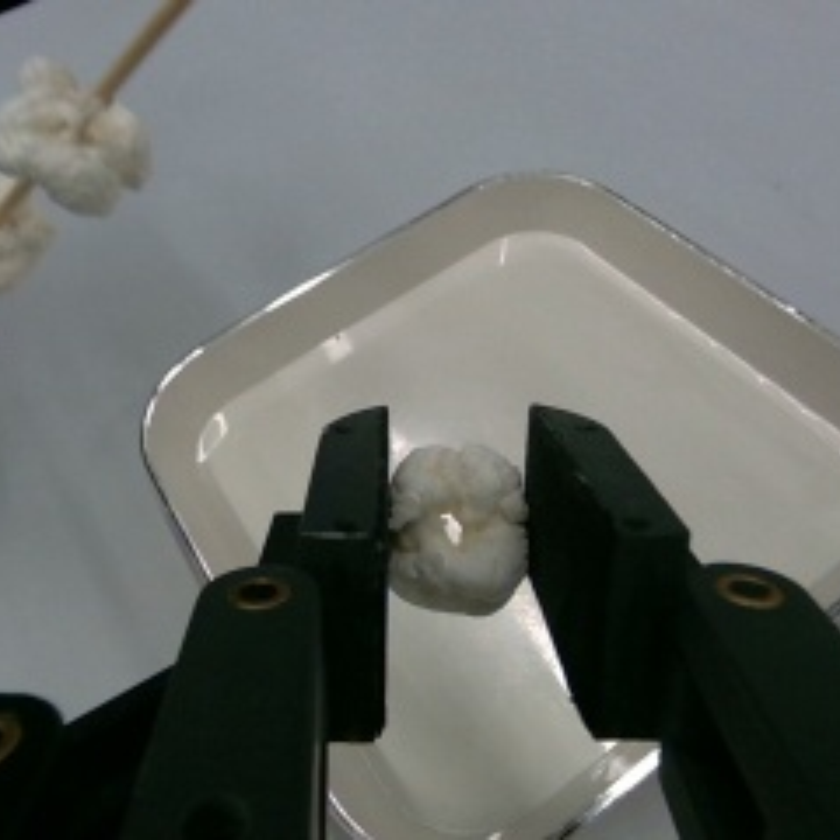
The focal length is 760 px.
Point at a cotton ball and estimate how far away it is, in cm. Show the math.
Pixel: (460, 558)
Edges: (458, 449), (458, 610)
Apparent size = 610 - 449 = 161 px
Physical size ~ 1.9 cm
Depth = focal length * physical size / apparent size = 760 * 1.9 / 161 = 9.0 cm
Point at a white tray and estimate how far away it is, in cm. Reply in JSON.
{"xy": [533, 299], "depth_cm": 22.4}
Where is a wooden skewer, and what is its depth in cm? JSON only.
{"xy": [12, 197], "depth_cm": 14.2}
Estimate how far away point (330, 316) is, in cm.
22.6
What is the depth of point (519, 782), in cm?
14.8
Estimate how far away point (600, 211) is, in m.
0.22
